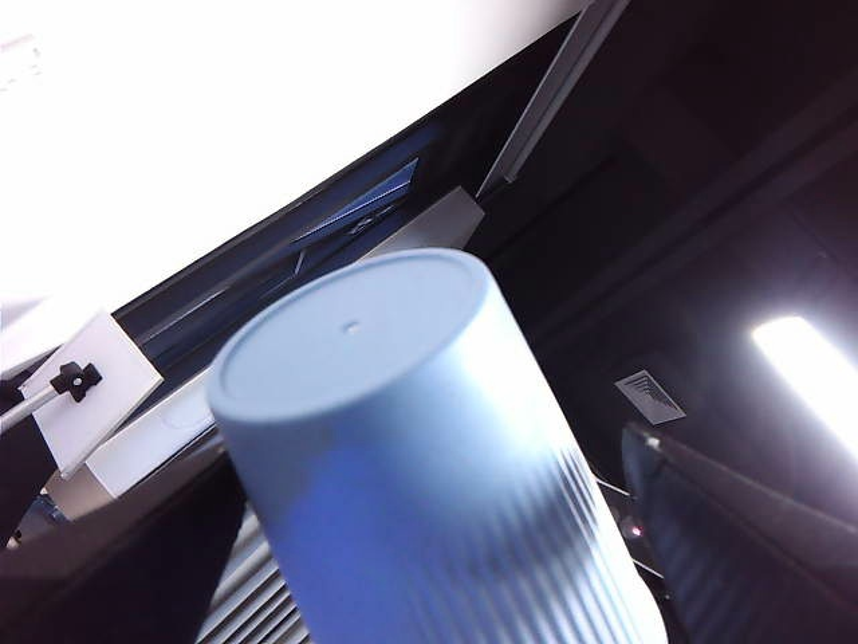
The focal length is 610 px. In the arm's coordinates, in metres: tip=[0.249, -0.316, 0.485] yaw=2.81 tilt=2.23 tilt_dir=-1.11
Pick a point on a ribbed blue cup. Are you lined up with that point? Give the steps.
Ribbed blue cup: pixel (404, 458)
Spot straight below the gripper: (293, 595)
Gap right in the image ~ 0.009 m
Gap up in the image ~ -0.036 m (as if seen from straight overhead; perspective puts the point's pixel above the landing spot)
Image right, in the arm's axes = (cos(yaw), sin(yaw)) = (cos(2.81), sin(2.81)) = (-0.946, 0.326)
Image up, in the arm's axes = (-sin(yaw), cos(yaw)) = (-0.326, -0.946)
Move = gap right * image right + gap up * image up = 0.009 * (-0.946, 0.326) + (-0.036) * (-0.326, -0.946) = (0.003, 0.037) m
New position = tip + move = (0.249, -0.316) + (0.003, 0.037) = (0.252, -0.279) m
Distance to move = sqrt(0.003**2 + 0.037**2) = 0.037 m
Lined up (within 0.02 m)? 0.037 >= 0.02, so no
